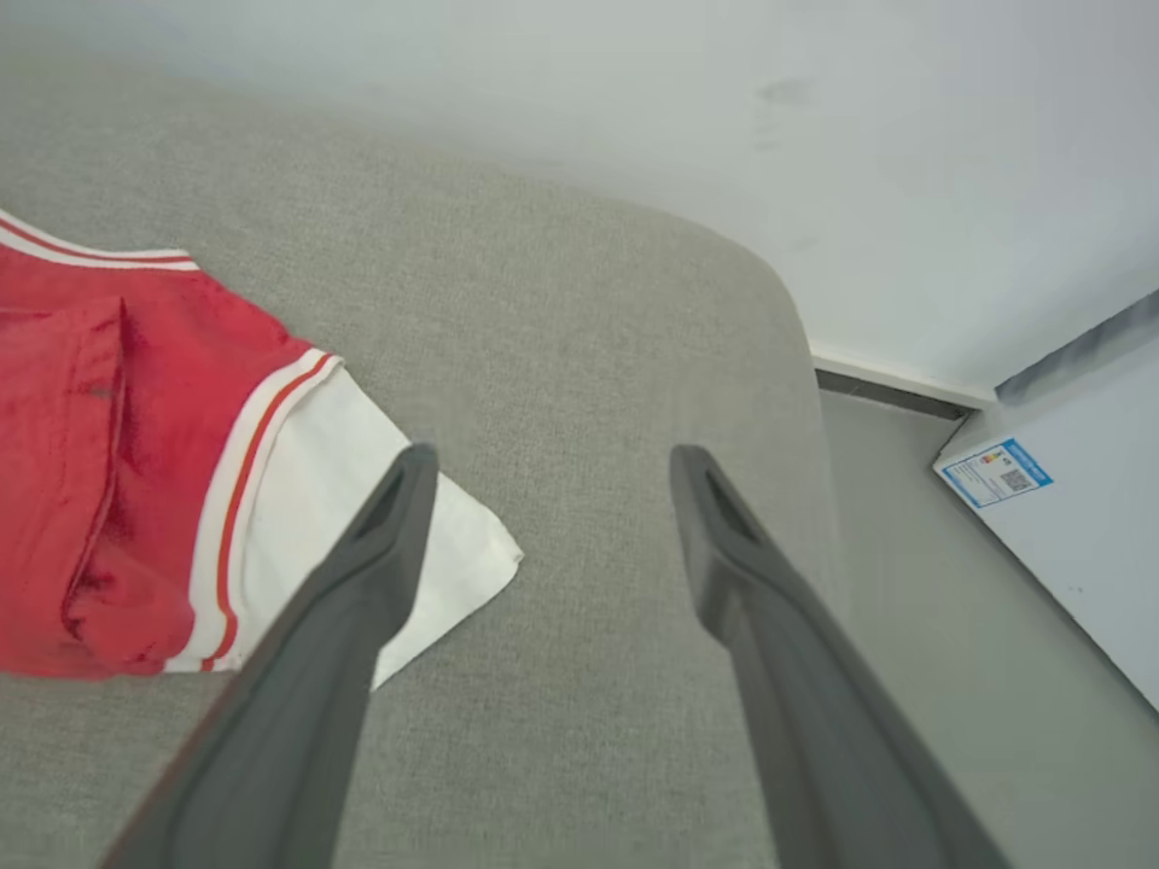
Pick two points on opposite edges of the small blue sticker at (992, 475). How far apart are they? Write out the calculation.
Real size: about 9.9 cm
Edges: (956, 489), (1033, 460)
Size in the image = sqrt((1033 - 956)^2 + (489 - 460)^2) = 82 px
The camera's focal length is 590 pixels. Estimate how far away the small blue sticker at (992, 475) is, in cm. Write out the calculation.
Distance = focal length * real size / size in the image = 590 * 9.9 / 82 = 71.2 cm
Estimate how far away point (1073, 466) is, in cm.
67.0
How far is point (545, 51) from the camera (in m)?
0.493
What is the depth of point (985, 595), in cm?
75.5
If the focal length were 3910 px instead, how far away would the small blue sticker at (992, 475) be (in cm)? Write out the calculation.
Distance = focal length * real size / size in the image = 3910 * 9.9 / 82 = 472.1 cm
